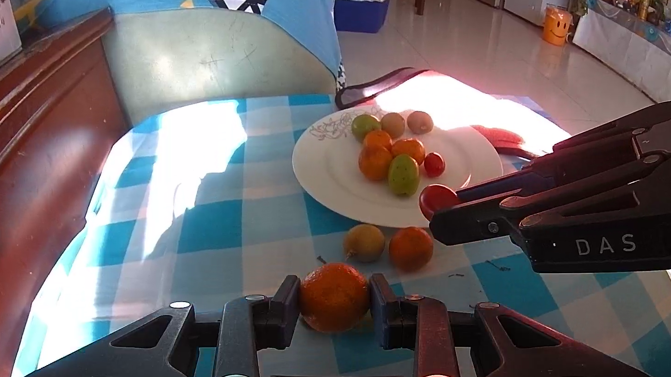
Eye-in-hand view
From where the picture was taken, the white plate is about 311 mm away.
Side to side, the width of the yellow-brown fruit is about 31 mm.
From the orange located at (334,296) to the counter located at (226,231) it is 172 mm.
